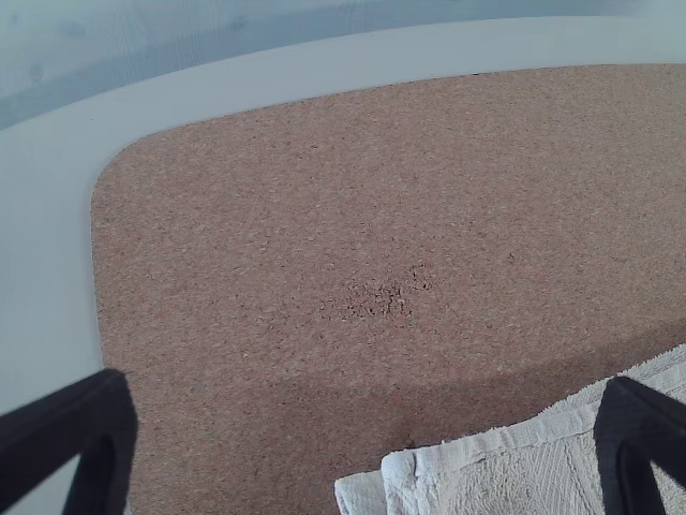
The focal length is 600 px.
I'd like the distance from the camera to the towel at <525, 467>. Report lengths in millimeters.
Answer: Somewhere near 175 millimeters.
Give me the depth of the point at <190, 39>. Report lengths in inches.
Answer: I'd say 23.7 inches.
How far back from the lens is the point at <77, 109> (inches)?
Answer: 11.7 inches.
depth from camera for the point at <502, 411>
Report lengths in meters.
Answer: The depth is 0.235 meters.
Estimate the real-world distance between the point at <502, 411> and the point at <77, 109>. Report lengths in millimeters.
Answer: About 280 millimeters apart.
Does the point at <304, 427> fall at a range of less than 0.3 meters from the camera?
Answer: yes
